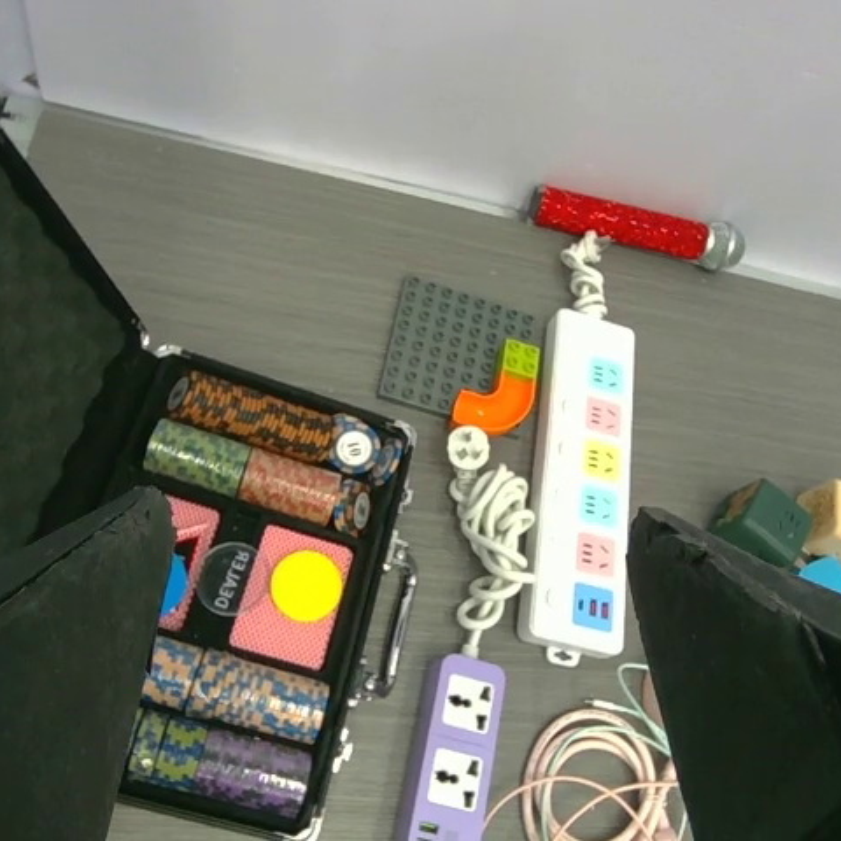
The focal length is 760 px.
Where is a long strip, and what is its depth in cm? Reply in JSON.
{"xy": [579, 473], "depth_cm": 62.8}
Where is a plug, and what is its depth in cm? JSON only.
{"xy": [470, 449], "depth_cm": 59.1}
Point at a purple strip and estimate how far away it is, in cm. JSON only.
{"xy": [456, 754], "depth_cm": 50.9}
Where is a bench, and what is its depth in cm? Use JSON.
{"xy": [253, 228], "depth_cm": 67.4}
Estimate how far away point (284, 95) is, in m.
0.672
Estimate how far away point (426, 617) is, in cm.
57.4
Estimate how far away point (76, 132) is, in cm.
66.4
